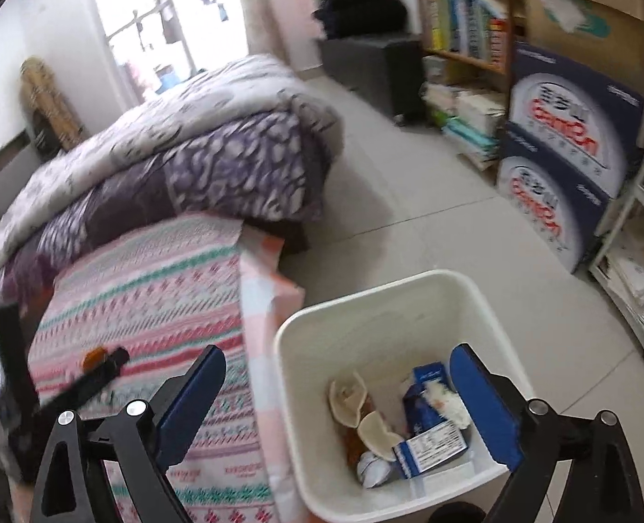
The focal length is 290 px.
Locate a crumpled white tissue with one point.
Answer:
(441, 394)

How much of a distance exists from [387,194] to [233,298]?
62.6 cm

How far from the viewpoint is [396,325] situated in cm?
33.4

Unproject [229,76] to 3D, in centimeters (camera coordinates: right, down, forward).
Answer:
(-35.1, -68.3, 86.4)

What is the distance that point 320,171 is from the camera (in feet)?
1.926

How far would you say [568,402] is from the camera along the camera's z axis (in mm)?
344

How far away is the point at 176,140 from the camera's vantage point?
0.519m

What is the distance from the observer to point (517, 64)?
445 millimetres

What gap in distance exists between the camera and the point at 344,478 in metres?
0.302

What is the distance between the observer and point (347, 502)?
0.207 meters

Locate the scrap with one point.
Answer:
(94, 356)

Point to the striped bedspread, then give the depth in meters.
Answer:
[152,292], 0.372 meters

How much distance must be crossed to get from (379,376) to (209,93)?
0.746 metres

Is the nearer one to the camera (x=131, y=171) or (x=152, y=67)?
(x=131, y=171)

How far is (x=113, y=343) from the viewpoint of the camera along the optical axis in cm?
33.1

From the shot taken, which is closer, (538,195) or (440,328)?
(440,328)

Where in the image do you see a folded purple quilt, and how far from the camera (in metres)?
(176, 162), 0.498 metres

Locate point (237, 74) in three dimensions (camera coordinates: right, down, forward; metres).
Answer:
(-0.309, -0.664, 0.832)

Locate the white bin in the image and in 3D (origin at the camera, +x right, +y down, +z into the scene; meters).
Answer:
(363, 305), at (0.045, 0.048, 0.307)

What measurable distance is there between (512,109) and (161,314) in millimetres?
873

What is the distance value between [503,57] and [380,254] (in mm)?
630

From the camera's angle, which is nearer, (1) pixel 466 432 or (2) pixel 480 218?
(1) pixel 466 432
